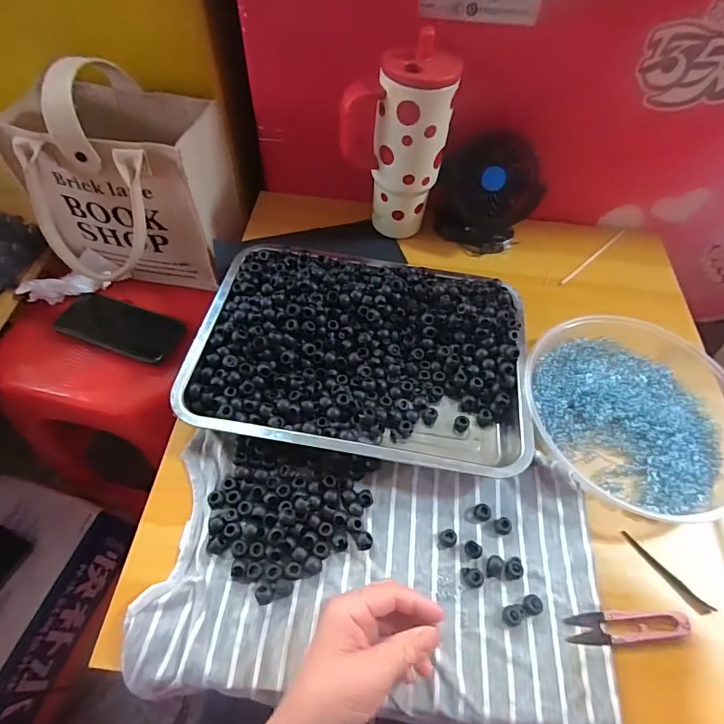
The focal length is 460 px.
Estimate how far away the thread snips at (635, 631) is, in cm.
38.1
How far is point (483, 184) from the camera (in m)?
0.568
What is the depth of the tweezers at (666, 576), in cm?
41.2
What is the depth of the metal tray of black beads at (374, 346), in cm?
49.4
